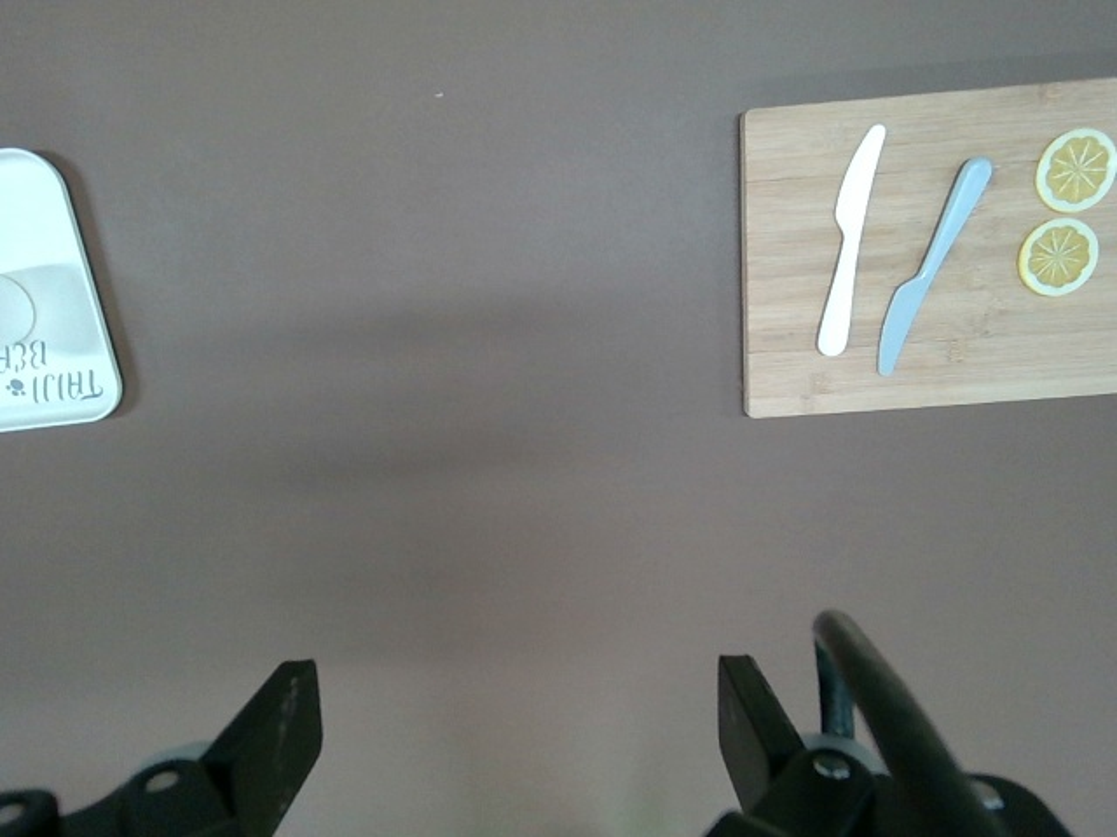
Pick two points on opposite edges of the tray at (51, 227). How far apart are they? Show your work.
Physical size: about 20.6 cm
Edge pixels: (61, 176), (61, 424)
Apparent size = 424 - 176 = 248 px
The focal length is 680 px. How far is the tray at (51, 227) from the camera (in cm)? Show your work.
Depth = focal length * physical size / apparent size = 680 * 20.6 / 248 = 56.5 cm
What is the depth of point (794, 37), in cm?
49.8
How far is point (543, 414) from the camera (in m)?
0.572
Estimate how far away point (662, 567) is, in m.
0.603
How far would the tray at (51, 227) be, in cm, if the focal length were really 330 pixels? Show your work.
Depth = focal length * physical size / apparent size = 330 * 20.6 / 248 = 27.4 cm
